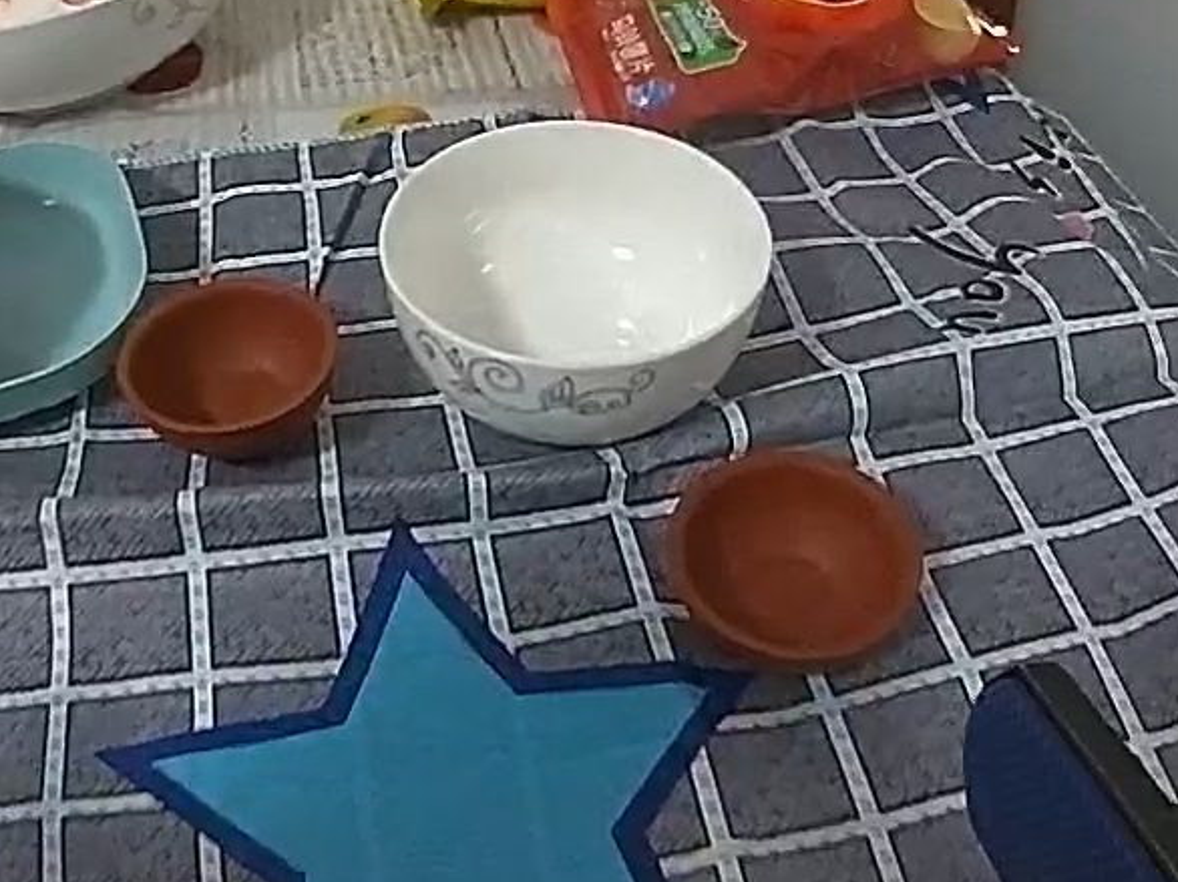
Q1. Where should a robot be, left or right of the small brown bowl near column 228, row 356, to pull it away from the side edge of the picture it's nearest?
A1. right

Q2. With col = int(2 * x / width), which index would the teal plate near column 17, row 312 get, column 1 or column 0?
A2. column 0

